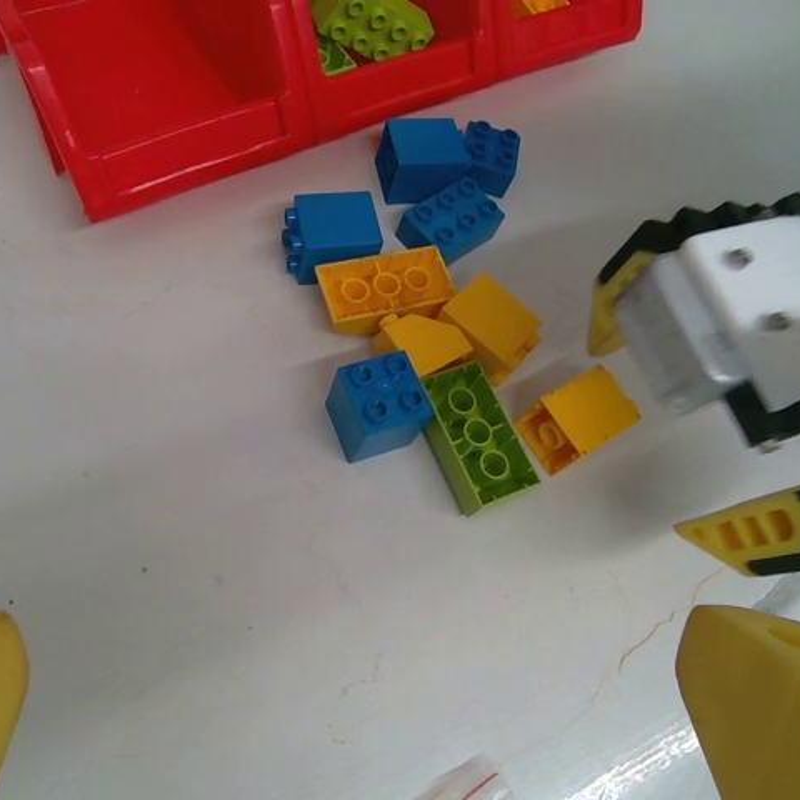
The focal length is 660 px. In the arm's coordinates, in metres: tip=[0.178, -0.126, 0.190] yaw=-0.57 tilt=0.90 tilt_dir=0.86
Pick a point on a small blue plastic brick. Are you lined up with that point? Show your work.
Small blue plastic brick: pixel (377, 400)
Spot straight below the gripper: (268, 681)
Error right in the image ≈ 0.036 m
Error up in the image ≈ 0.103 m
Image right, in the arm's axes = (cos(yaw), sin(yaw)) = (cos(-0.57), sin(-0.57)) = (0.842, -0.540)
Image up, in the arm's axes = (-sin(yaw), cos(yaw)) = (0.540, 0.842)
Move = error right · image right + error up · image up = 0.036 · (0.842, -0.540) + 0.103 · (0.540, 0.842) = (0.086, 0.067) m
New position = tip + move = (0.178, -0.126) + (0.086, 0.067) = (0.264, -0.059) m
Distance to move = √(0.086² + 0.067²) = 0.109 m
Lined up (within 0.02 m)? 0.109 ≥ 0.02, so no
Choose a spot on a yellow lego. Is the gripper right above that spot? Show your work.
Yellow lego: pixel (365, 290)
Spot straight below the gripper: (268, 681)
Error right in the image ≈ 0.037 m
Error up in the image ≈ 0.169 m
Image right, in the arm's axes = (cos(yaw), sin(yaw)) = (cos(-0.57), sin(-0.57)) = (0.842, -0.540)
Image up, in the arm's axes = (-sin(yaw), cos(yaw)) = (0.540, 0.842)
Move = error right · image right + error up · image up = 0.037 · (0.842, -0.540) + 0.169 · (0.540, 0.842) = (0.122, 0.122) m
New position = tip + move = (0.178, -0.126) + (0.122, 0.122) = (0.300, -0.004) m
Distance to move = √(0.122² + 0.122²) = 0.173 m
Lined up (within 0.02 m)? 0.173 ≥ 0.02, so no
